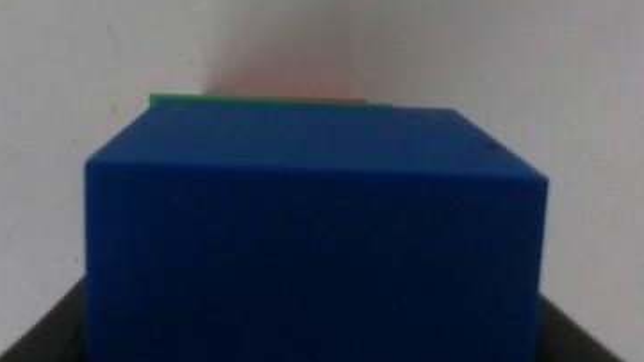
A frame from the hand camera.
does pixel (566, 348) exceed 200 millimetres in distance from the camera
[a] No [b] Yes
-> [a]
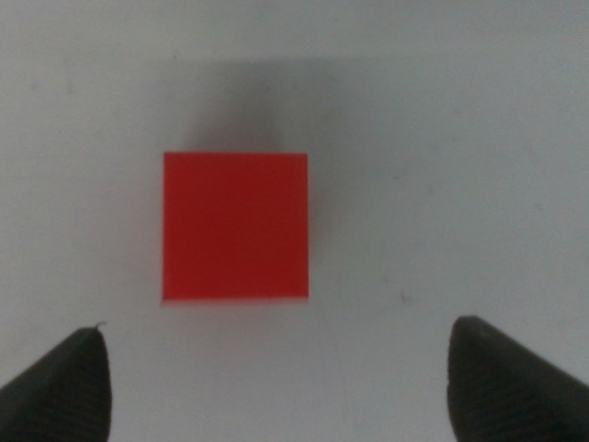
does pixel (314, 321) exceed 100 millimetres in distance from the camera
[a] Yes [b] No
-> [a]
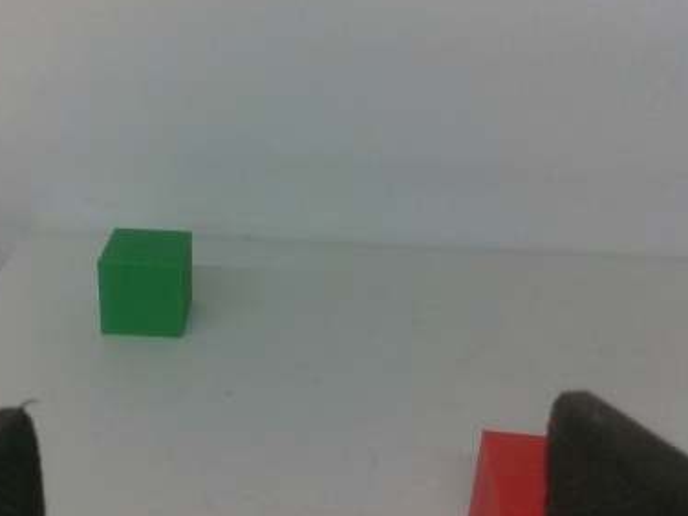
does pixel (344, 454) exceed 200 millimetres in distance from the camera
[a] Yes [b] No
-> [a]
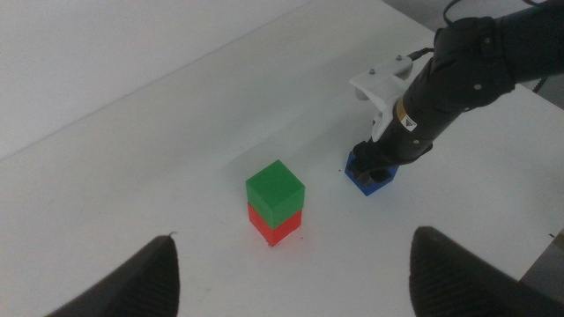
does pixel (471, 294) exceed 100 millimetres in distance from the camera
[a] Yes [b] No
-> [b]
